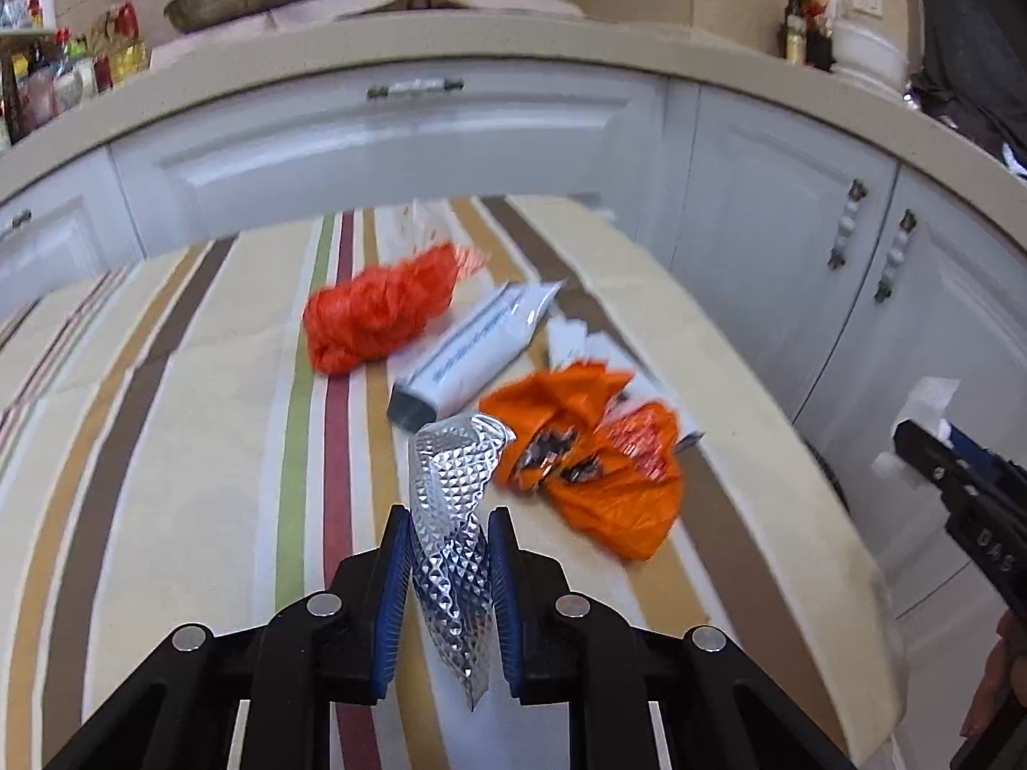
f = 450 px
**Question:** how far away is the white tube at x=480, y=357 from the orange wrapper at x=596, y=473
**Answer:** Roughly 8.3 cm

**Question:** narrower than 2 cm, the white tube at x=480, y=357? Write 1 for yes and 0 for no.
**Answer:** 0

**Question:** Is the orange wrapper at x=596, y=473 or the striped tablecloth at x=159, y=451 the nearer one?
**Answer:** The orange wrapper

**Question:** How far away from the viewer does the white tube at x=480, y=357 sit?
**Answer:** Roughly 21.1 cm

